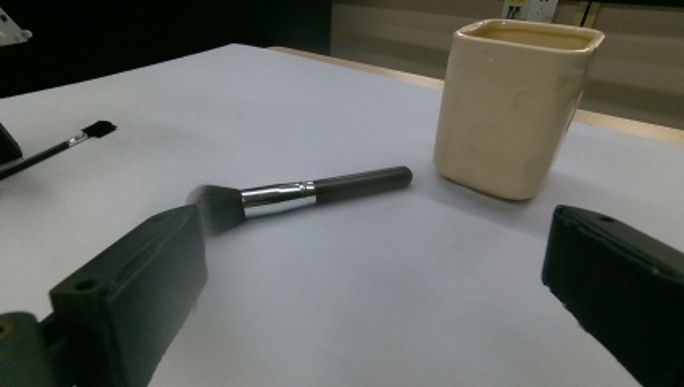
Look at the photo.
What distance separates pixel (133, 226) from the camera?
0.24 metres.
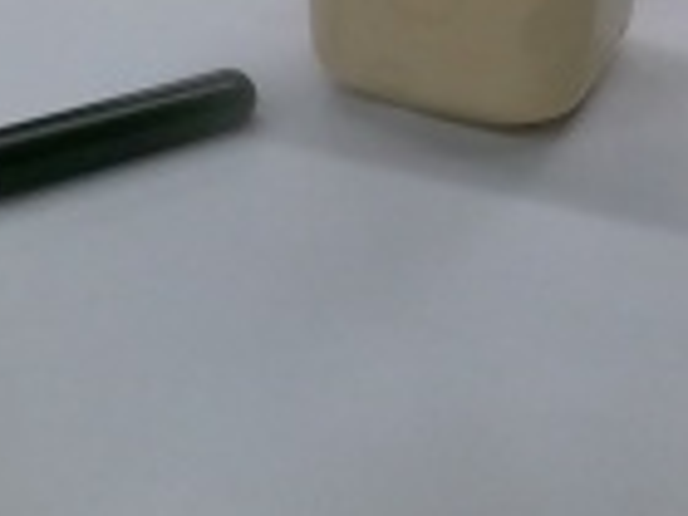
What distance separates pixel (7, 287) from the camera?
0.25 metres.
